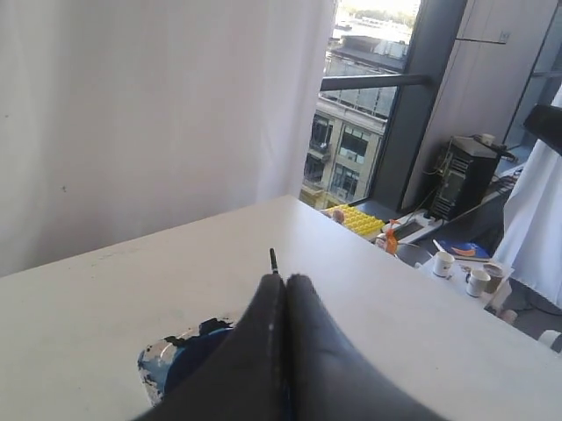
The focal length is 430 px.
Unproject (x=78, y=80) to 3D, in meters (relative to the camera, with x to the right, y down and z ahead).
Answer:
(-0.312, -0.171, 0.675)

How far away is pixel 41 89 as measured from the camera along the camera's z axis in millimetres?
649

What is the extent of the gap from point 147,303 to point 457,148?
7.234 feet

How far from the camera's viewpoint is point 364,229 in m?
1.975

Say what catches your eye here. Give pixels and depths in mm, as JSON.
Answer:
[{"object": "dish", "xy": [162, 363], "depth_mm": 563}, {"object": "table", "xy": [369, 290], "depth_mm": 793}, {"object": "brush", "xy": [273, 258], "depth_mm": 825}]

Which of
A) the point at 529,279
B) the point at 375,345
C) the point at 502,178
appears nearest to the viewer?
the point at 375,345

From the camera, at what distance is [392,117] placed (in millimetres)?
2494

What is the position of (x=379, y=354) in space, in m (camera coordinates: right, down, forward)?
(0.149, 0.245, 0.648)

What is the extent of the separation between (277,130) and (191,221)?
29.1 cm

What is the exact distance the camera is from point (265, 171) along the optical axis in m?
1.062

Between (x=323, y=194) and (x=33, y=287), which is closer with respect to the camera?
(x=33, y=287)

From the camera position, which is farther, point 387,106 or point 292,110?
point 387,106

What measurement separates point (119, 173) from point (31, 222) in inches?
6.42

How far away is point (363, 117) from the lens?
2.631 meters

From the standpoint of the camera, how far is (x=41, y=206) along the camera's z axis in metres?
0.731

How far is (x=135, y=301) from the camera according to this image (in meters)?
0.684

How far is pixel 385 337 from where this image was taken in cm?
68.4

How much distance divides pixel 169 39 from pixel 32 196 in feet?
1.128
